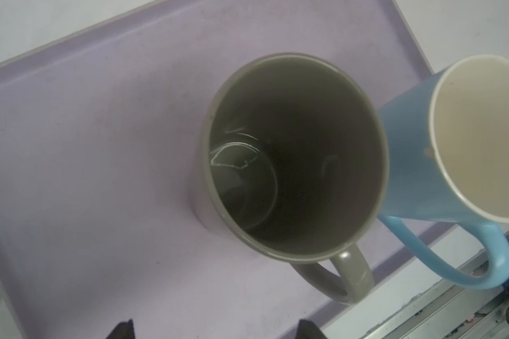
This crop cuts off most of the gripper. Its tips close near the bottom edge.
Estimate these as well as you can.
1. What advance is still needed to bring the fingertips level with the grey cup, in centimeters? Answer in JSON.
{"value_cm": 13.6}
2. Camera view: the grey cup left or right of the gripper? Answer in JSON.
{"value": "right"}
